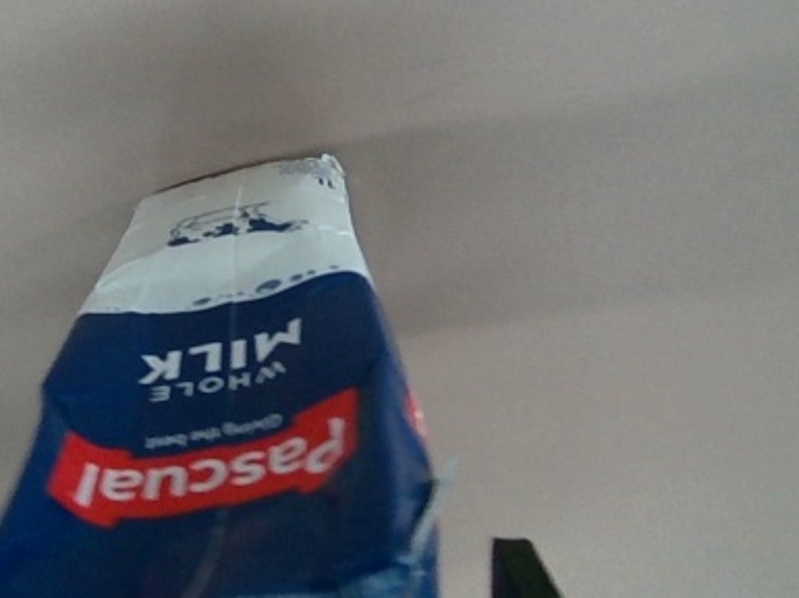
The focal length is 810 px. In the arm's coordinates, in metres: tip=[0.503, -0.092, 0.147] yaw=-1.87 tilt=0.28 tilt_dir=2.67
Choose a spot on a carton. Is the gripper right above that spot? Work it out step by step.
Carton: pixel (216, 470)
Going straight down, the gripper lands at: (296, 278)
Error right in the picture ≈ -0.003 m
Error up in the picture ≈ 0.040 m (measured parallel to the ground, though from here the point appears below the landing spot)
Picture right, in the arm's axes = (cos(yaw), sin(yaw)) = (cos(-1.87), sin(-1.87)) = (-0.295, -0.956)
Picture up, in the arm's axes = (-sin(yaw), cos(yaw)) = (0.956, -0.295)
Move = error right × picture right + error up × picture up = -0.003 × (-0.295, -0.956) + 0.040 × (0.956, -0.295) = (0.039, -0.009) m
Goal = tip + move = (0.503, -0.092) + (0.039, -0.009) = (0.542, -0.101) m
Length of the move = √(0.039² + (-0.009)²) = 0.040 m
Lined up (within 0.02 m)? 0.040 ≥ 0.02, so no
